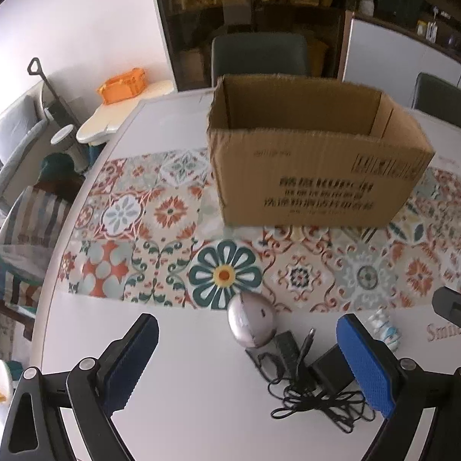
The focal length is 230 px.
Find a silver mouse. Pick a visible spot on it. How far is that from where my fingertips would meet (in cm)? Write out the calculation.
Where the fingertips would meet: pixel (247, 312), depth: about 13.1 cm
Silver mouse: pixel (251, 322), depth: about 22.7 cm
Forward = object depth - fingertip depth = 22.7 - 13.1 = 9.6 cm
Right of the fingertips: about 0.4 cm
Down from the fingertips: about 3.6 cm
Total distance = sqrt(forward^2 + right^2 + down^2) = sqrt(9.6^2 + 0.4^2 + 3.6^2) = 10.3 cm
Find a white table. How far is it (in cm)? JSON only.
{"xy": [189, 430], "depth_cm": 19.9}
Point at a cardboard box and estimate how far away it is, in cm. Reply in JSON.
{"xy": [311, 176], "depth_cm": 21.8}
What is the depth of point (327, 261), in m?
0.28
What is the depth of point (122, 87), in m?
1.01
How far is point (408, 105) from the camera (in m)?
0.81
